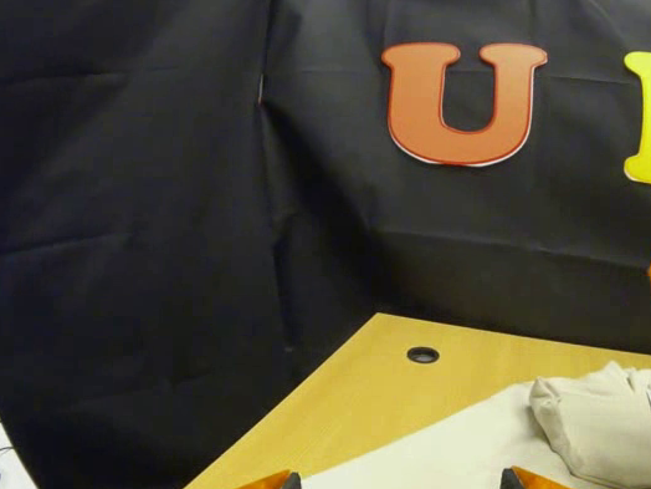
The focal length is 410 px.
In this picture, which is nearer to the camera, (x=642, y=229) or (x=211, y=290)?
(x=642, y=229)

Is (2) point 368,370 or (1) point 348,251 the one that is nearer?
(2) point 368,370

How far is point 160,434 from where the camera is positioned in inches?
30.91

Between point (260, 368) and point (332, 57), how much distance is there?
789mm

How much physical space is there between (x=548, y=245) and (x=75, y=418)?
40.63 inches

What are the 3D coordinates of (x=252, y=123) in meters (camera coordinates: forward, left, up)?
(0.787, 0.158, 0.285)

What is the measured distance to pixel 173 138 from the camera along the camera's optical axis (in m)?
0.69

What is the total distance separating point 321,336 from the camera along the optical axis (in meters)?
0.87

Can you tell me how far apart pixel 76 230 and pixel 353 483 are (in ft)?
2.06

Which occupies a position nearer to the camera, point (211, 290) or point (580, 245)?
point (580, 245)

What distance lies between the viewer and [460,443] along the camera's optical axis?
358 mm

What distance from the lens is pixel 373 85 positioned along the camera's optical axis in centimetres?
71.0

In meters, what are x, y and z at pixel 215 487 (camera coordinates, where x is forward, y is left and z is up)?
(0.321, 0.127, -0.264)

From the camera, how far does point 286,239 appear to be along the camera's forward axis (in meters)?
0.85

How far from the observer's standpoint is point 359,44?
2.327ft

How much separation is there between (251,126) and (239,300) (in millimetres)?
411

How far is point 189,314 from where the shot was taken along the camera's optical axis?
77.0cm

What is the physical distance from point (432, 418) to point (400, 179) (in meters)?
0.47

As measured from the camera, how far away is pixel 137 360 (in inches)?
28.55

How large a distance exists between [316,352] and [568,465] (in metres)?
0.67

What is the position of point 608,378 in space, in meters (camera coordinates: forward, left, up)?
(0.446, -0.415, -0.214)
